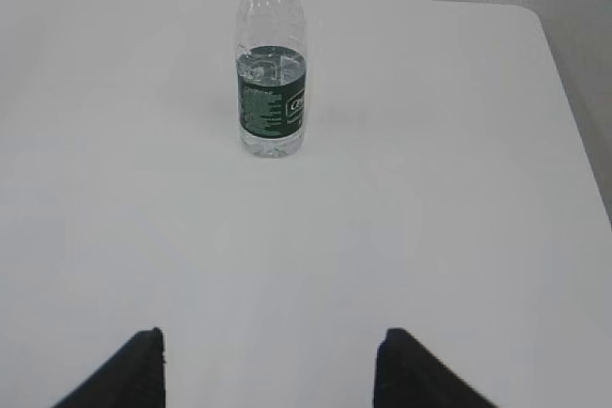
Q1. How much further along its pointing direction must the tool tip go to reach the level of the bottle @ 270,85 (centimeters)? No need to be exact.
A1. 33 centimeters

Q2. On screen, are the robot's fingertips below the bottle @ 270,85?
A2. yes

